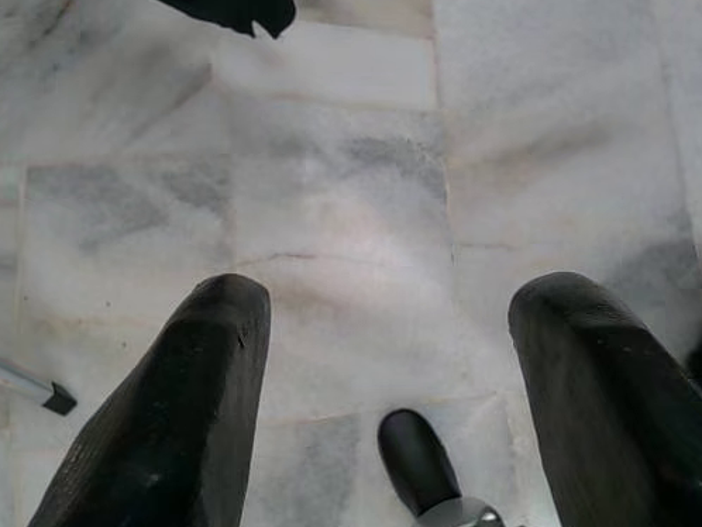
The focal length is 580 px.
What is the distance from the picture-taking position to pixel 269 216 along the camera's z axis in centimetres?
71.9

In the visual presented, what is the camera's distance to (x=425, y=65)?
2.549 feet

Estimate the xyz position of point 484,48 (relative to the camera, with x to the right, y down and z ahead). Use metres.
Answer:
(0.183, -0.296, 0.789)

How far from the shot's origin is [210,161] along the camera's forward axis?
732 mm

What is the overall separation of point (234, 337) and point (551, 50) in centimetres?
83.6

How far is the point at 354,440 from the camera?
2.178ft

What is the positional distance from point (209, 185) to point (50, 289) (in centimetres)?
22.7

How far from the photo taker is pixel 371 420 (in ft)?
2.197

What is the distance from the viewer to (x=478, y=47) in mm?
788

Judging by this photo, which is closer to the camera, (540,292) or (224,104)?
(540,292)

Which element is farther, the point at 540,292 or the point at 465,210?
the point at 465,210

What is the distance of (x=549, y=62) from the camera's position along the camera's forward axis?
0.789 meters

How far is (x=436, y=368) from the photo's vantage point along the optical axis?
686mm

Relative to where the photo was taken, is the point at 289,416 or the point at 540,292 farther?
the point at 289,416

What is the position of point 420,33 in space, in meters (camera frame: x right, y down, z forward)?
(0.096, -0.317, 0.788)

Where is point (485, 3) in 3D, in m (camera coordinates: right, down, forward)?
(0.189, -0.366, 0.805)

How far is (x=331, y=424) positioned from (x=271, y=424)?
0.070 m

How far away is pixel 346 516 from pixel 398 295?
0.262m

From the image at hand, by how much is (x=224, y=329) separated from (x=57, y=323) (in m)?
0.694

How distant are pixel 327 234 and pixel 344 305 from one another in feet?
0.299

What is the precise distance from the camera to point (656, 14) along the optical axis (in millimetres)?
817
